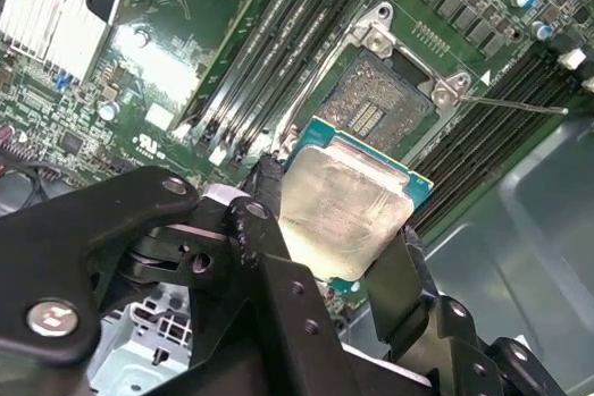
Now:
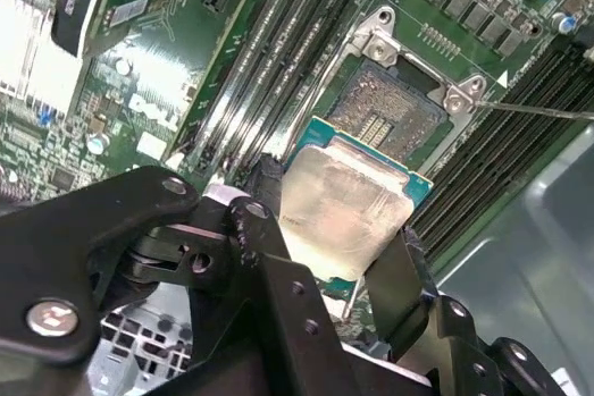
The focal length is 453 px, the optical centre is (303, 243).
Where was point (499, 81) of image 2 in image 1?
[482, 79]
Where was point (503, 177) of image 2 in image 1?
[481, 168]
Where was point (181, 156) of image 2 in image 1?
[187, 127]
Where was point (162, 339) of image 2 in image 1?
[153, 306]
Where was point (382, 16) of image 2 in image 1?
[381, 11]
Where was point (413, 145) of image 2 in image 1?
[402, 133]
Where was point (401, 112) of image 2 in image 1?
[393, 101]
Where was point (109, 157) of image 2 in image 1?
[118, 124]
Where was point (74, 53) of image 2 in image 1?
[105, 20]
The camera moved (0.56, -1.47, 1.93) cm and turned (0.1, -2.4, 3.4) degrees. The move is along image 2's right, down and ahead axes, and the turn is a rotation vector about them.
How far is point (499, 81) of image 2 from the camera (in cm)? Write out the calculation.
Match in image 1: (482, 79)
Lens distortion: small
Corrected for the turn = (482, 79) rotated by (-0.1, 2.4, -3.4) degrees = (494, 66)
Parallax in y = 66 - 81 = -15 px
Pixels from centre = 66 - 243 = -177 px
Depth = (focal length * move down - pixels from centre * move ahead) / parallax = (453 * (-1.47) - (-177) * 1.93) / (-15) = (-665.91 - (-341.61)) / (-15) = -324.3 / (-15) = 21.6 cm
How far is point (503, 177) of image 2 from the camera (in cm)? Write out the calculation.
Match in image 1: (481, 168)
Lens distortion: small
Corrected for the turn = (481, 168) rotated by (-0.1, 2.4, -3.4) degrees = (498, 156)
Parallax in y = 156 - 177 = -21 px
Pixels from centre = 156 - 243 = -87 px
Depth = (focal length * move down - pixels from centre * move ahead) / parallax = (453 * (-1.47) - (-87) * 1.93) / (-21) = (-665.91 - (-167.91)) / (-21) = -498 / (-21) = 23.7 cm
